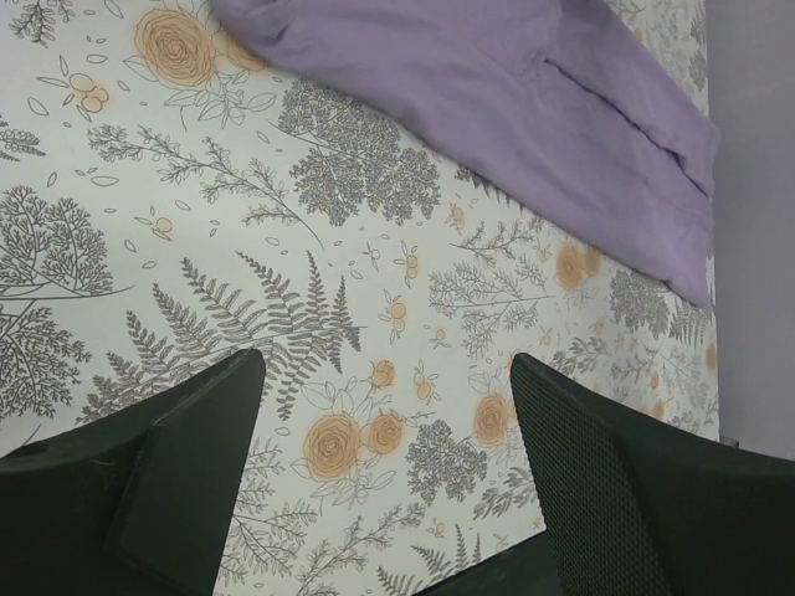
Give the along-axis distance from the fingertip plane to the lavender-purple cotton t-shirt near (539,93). about 328 mm
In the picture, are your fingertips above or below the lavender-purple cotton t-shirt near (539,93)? below
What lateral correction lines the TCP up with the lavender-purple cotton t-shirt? 131 mm to the right
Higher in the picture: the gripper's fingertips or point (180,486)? the gripper's fingertips
